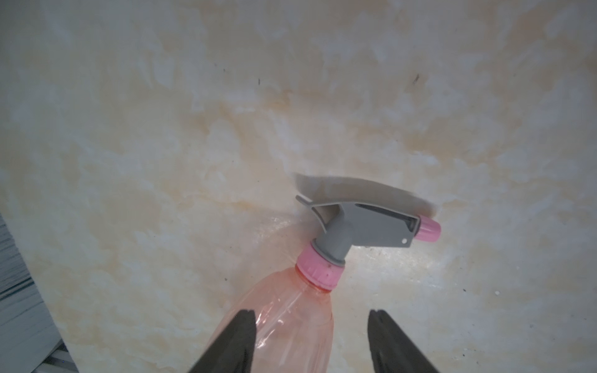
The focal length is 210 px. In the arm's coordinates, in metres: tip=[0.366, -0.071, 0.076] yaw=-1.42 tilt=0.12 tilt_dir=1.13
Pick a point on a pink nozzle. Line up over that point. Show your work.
Pink nozzle: pixel (322, 272)
Where the gripper would land: (312, 251)
Gap right in the picture: about 0.007 m
Gap up in the picture: about -0.009 m
Picture right, in the arm's axes = (cos(yaw), sin(yaw)) = (cos(-1.42), sin(-1.42)) = (0.150, -0.989)
Picture up, in the arm's axes = (-sin(yaw), cos(yaw)) = (0.989, 0.150)
Move = gap right * picture right + gap up * picture up = 0.007 * (0.150, -0.989) + (-0.009) * (0.989, 0.150) = (-0.008, -0.008) m
Goal = tip + move = (0.366, -0.071) + (-0.008, -0.008) = (0.358, -0.079) m
Length of the move = sqrt((-0.008)^2 + (-0.008)^2) = 0.011 m
Lined up before the move (within 0.02 m)? 0.011 < 0.02, so yes
